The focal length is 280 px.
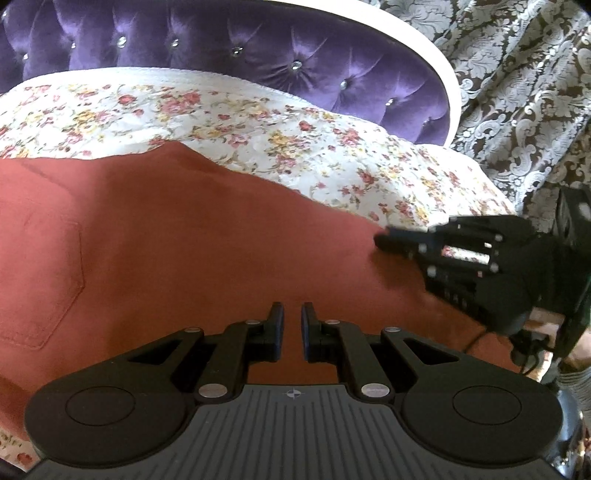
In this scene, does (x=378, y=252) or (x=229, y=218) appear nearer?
(x=229, y=218)

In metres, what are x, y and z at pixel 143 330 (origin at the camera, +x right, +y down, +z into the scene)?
(-0.095, 0.052, 0.151)

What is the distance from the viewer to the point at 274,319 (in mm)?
115

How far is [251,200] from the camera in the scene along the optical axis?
0.780 ft

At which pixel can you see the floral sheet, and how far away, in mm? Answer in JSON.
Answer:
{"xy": [221, 119], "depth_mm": 314}

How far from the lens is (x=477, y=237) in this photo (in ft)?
0.646

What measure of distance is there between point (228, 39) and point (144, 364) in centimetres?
45.0

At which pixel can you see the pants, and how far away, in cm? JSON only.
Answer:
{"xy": [185, 239], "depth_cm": 19.2}

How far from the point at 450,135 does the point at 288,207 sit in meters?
0.547

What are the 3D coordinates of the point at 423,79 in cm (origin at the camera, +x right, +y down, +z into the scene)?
(25.2, -32.4, 41.9)

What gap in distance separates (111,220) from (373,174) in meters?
0.325

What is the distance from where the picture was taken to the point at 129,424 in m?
0.043

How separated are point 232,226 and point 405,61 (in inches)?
17.66

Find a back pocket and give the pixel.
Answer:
[41, 280]

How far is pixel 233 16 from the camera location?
1.005 feet

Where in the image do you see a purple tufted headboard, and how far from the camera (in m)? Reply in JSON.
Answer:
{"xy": [221, 55], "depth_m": 0.351}

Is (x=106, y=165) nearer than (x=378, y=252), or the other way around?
(x=106, y=165)

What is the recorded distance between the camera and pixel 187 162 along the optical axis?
22.8 cm

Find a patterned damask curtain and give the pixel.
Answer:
[517,74]

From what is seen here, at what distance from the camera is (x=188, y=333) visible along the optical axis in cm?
8.8

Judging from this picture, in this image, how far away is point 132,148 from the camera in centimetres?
23.6

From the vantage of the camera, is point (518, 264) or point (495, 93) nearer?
point (518, 264)
